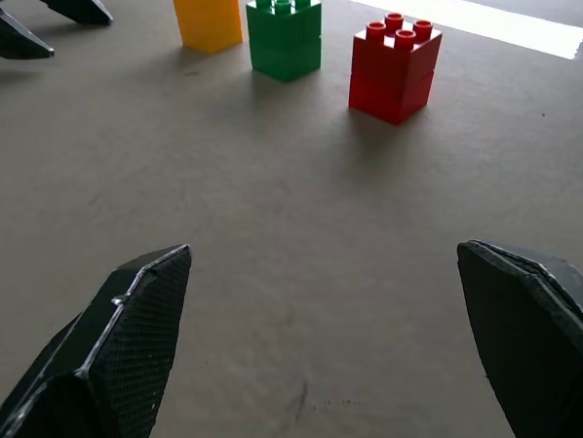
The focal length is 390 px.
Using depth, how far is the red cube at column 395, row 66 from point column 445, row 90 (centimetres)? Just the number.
6
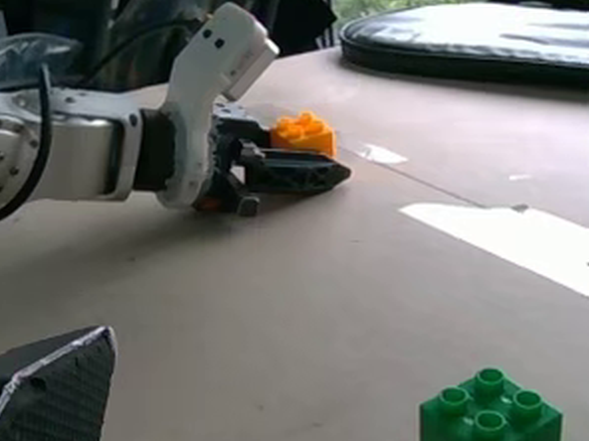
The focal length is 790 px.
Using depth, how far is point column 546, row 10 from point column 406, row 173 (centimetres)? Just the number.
44
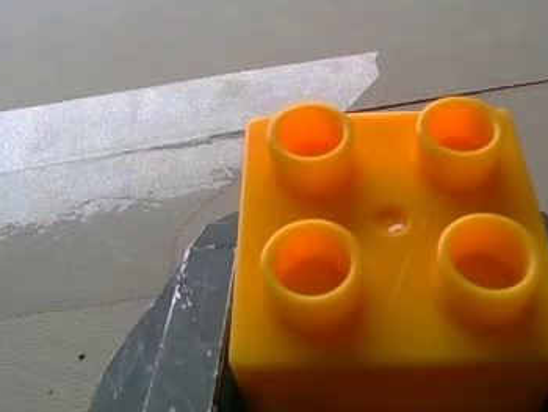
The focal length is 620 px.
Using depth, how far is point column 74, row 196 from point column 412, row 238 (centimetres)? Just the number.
8
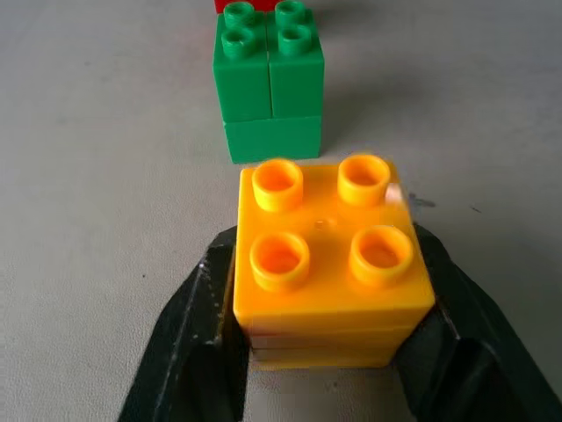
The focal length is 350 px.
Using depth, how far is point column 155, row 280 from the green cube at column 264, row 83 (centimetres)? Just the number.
7
